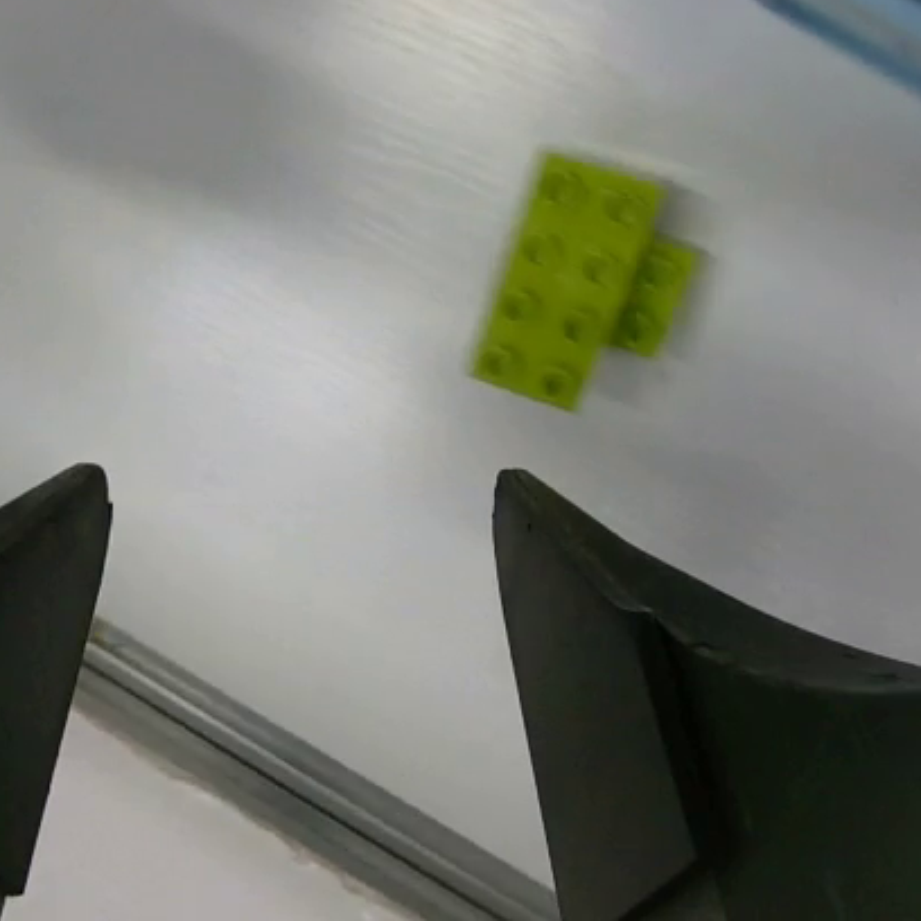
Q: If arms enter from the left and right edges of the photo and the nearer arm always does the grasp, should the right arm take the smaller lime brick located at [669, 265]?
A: yes
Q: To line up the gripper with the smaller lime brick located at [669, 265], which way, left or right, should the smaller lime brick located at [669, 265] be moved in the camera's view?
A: left
